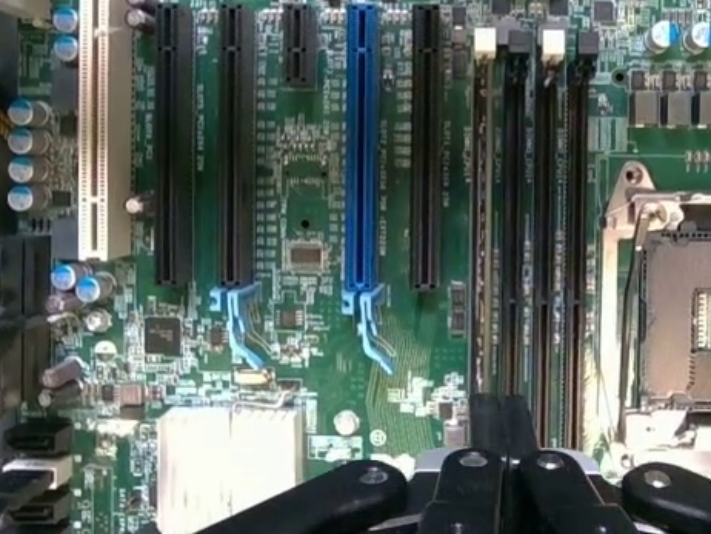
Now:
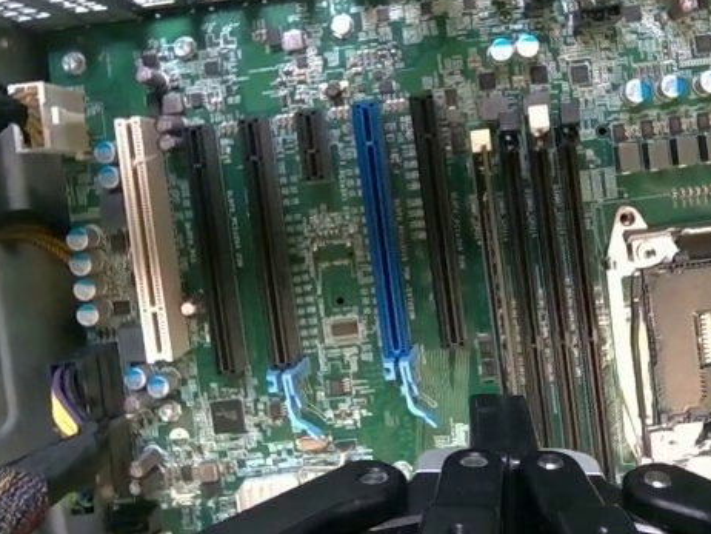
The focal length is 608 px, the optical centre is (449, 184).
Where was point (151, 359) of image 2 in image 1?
[84, 256]
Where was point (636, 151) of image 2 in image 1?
[654, 103]
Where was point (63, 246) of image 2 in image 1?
[3, 119]
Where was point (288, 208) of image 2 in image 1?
[262, 113]
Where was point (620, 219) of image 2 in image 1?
[626, 175]
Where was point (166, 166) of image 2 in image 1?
[134, 49]
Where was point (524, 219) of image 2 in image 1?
[520, 159]
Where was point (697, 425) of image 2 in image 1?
[680, 414]
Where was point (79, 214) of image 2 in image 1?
[28, 88]
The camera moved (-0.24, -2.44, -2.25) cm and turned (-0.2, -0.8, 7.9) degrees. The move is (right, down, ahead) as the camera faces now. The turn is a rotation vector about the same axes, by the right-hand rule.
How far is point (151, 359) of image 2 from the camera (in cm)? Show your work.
Match in image 1: (84, 256)
Lens distortion: small
Corrected for the turn = (84, 256) rotated by (0.2, 0.8, -7.9) degrees = (109, 302)
Shift in y = 302 - 359 = -57 px
Pixels from centre = 302 - 184 = 118 px
Depth = (focal length · move down - pixels from centre · move ahead) / shift = (608 · (-2.44) - 118 · (-2.25)) / (-57) = (-1483.52 - (-265.5)) / (-57) = -1218.02 / (-57) = 21.4 cm
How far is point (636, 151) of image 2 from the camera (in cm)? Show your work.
Match in image 1: (654, 103)
Lens distortion: small
Corrected for the turn = (654, 103) rotated by (0.2, 0.8, -7.9) degrees = (650, 72)
Shift in y = 72 - 151 = -79 px
Pixels from centre = 72 - 184 = -112 px
Depth = (focal length · move down - pixels from centre · move ahead) / shift = (608 · (-2.44) - (-112) · (-2.25)) / (-79) = (-1483.52 - 252) / (-79) = -1735.52 / (-79) = 22.0 cm
